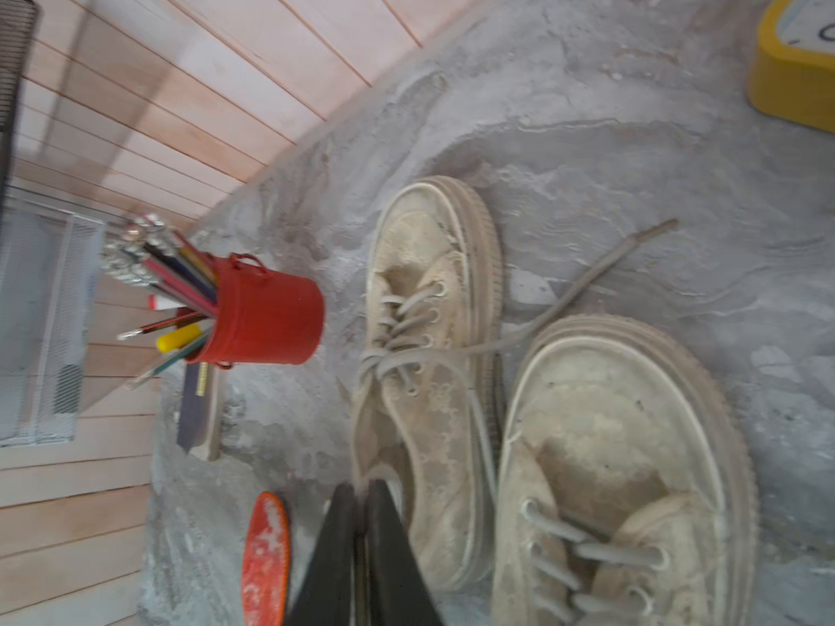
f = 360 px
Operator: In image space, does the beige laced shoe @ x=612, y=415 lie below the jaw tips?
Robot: no
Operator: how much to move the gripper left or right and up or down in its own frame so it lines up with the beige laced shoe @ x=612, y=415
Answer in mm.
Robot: right 112 and down 31
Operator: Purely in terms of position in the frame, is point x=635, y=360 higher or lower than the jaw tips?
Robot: higher
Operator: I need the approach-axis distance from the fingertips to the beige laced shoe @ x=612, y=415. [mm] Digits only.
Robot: 63
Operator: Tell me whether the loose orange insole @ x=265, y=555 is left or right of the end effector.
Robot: left
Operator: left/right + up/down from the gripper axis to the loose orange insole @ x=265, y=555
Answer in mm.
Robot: left 105 and down 312
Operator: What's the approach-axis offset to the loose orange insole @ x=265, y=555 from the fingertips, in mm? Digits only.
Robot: 166
